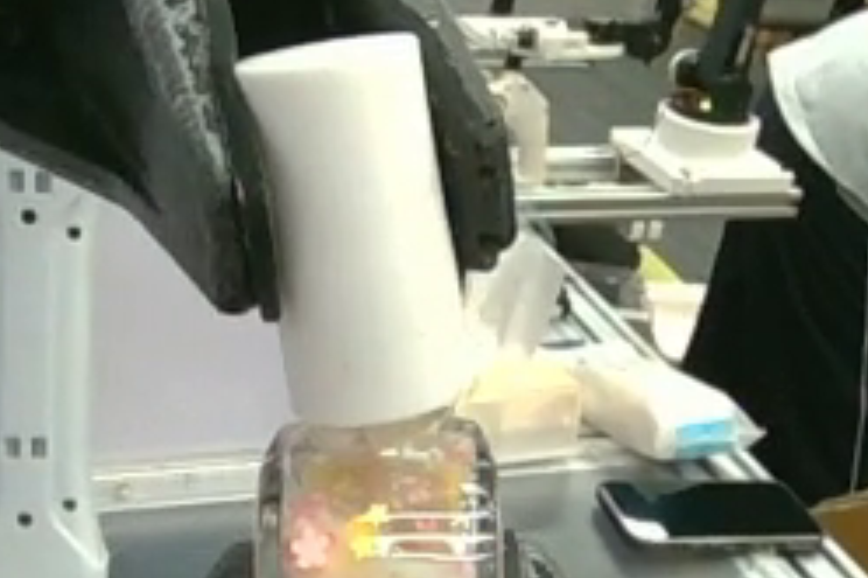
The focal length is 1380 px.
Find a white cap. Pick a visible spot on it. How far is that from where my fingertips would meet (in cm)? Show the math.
Where the fingertips would meet: pixel (392, 565), depth ≈ 14.9 cm
White cap: pixel (376, 352), depth ≈ 11.7 cm
Ahead = object depth − fingertip depth = 11.7 − 14.9 = -3.2 cm
Right of the fingertips ≈ -0.1 cm
Down from the fingertips ≈ -2.2 cm
Straight-line distance = √(ahead² + right² + down²) = √((-3.2)² + (-0.1)² + (-2.2)²) = 3.9 cm
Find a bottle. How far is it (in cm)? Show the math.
Pixel: (376, 495)
Edges: (266, 457), (487, 450)
Size in the image = √((487 − 266)² + (457 − 450)²) = 221 px
Actual size ≈ 1.9 cm
Depth = focal length × actual size / size in the image = 1380 × 1.9 / 221 = 11.9 cm
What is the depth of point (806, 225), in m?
1.586
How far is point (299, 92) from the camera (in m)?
0.111
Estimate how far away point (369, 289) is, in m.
0.116
